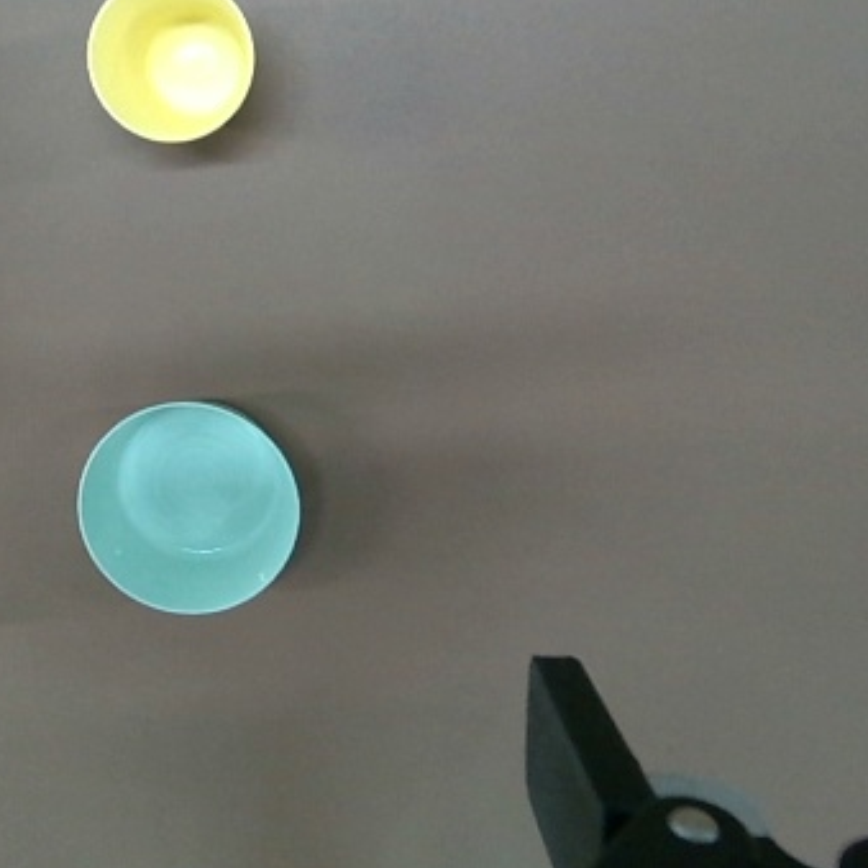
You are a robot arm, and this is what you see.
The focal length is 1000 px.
**Should an alarm that triggers when the yellow cup is right of the gripper in the camera view stay silent?
a) yes
b) no**
a

**In the camera image, which side of the yellow cup, left or right, is the one farther from the gripper?
a) left
b) right**
a

**If you push the bowl at pixel <188, 495> toward the centre of the photo, on which side of it are you, right or left?
a) right
b) left**
b

